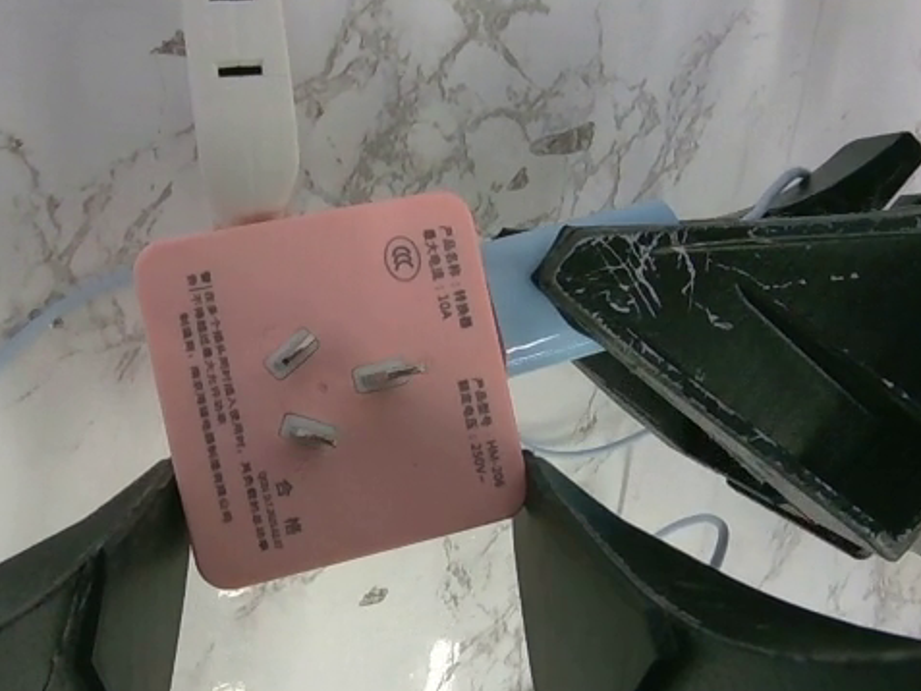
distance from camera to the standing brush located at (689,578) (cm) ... No standing brush in this image
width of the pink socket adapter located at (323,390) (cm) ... 5.9
